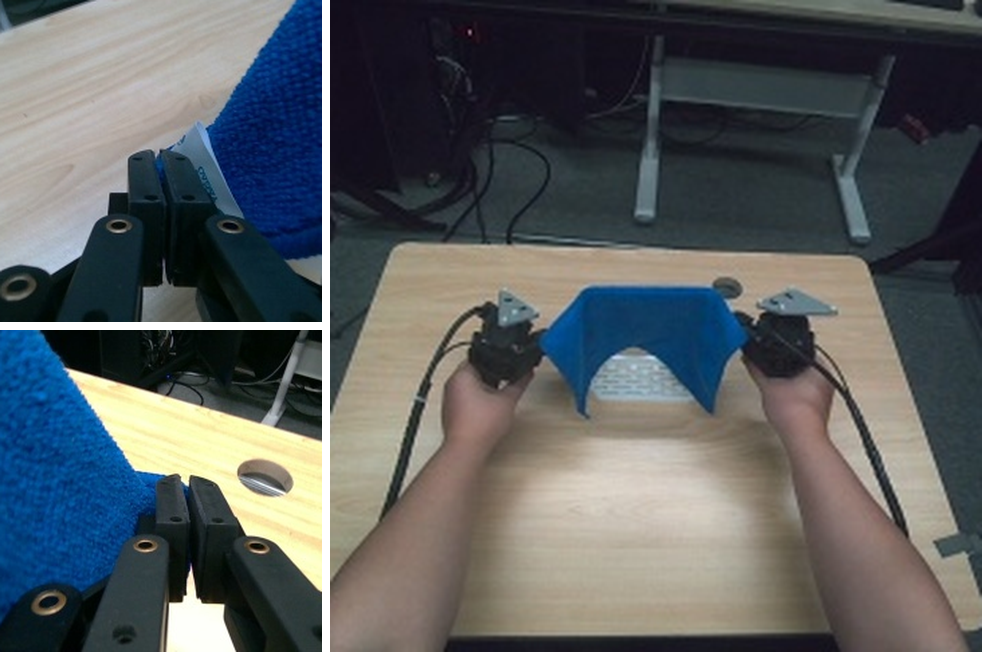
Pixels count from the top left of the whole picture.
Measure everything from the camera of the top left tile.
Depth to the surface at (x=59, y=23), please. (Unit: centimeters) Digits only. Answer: 28.5
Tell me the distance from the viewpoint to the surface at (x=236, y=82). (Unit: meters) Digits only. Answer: 0.241
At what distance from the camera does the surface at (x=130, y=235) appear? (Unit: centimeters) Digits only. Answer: 6.8
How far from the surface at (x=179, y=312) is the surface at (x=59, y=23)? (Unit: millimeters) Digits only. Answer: 265
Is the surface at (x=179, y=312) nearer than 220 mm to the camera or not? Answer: yes
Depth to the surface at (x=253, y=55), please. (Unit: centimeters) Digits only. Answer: 26.3
